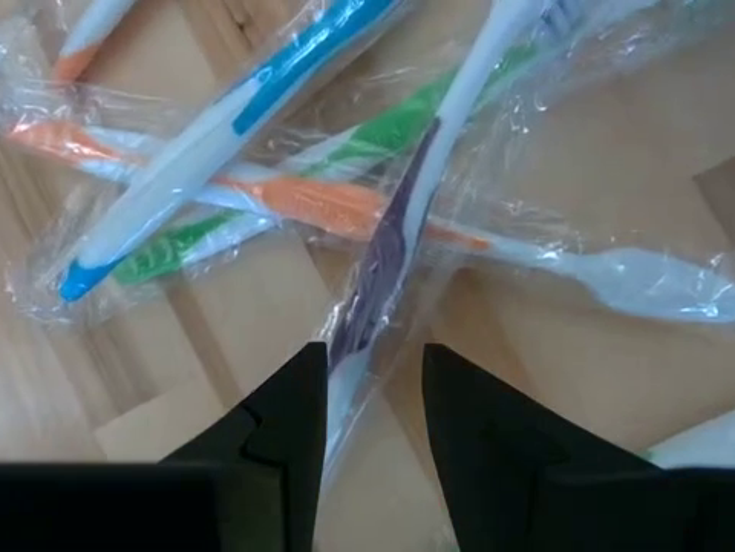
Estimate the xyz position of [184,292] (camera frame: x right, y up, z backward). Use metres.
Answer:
(-0.053, -0.005, -0.139)

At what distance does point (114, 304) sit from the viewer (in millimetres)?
142

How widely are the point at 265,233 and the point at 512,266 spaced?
65mm

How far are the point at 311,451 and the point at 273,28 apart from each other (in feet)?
0.358

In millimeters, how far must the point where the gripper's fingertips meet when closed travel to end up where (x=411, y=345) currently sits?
24

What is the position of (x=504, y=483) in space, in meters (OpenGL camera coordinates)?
(0.018, -0.028, -0.068)

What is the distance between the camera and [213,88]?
13.4 centimetres

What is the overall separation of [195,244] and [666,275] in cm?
11.8

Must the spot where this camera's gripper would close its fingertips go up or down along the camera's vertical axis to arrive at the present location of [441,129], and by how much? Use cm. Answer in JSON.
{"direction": "up", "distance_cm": 5.2}

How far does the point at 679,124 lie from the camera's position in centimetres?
12.0

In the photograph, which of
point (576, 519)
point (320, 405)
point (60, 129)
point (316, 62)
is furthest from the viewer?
point (60, 129)

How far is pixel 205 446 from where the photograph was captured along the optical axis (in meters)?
0.060

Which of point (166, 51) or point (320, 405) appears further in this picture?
point (166, 51)

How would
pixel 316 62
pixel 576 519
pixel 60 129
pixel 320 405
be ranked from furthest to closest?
1. pixel 60 129
2. pixel 316 62
3. pixel 320 405
4. pixel 576 519

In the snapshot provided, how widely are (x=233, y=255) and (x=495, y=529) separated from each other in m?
0.095

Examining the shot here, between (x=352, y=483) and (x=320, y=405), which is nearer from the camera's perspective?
(x=320, y=405)

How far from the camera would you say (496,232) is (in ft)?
0.416

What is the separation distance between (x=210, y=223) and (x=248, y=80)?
1.51 inches

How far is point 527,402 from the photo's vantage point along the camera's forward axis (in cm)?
7.8

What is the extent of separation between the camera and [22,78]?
14.1cm

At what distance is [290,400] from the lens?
7.5 centimetres

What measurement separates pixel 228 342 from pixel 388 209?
0.059 m

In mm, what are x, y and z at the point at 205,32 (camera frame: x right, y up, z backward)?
(-45, 67, -133)

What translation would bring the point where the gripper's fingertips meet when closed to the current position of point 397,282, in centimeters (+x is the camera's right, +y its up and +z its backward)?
(0.6, 1.7, -1.6)

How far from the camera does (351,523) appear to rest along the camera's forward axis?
0.446 ft

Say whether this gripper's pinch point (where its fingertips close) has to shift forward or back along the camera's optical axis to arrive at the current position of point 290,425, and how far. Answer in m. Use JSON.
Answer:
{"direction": "back", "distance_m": 0.043}
